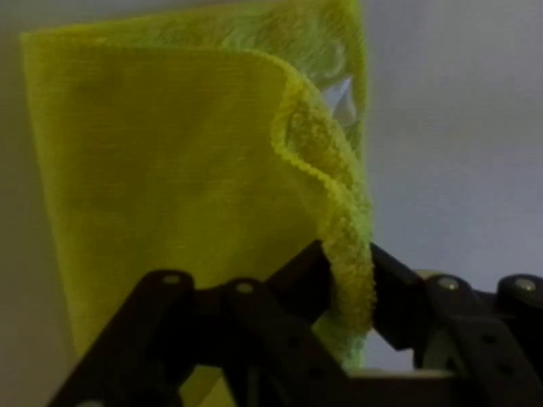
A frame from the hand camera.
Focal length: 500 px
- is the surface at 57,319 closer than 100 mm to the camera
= No.
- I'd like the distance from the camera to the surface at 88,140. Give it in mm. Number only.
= 168
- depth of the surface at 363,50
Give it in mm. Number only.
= 198
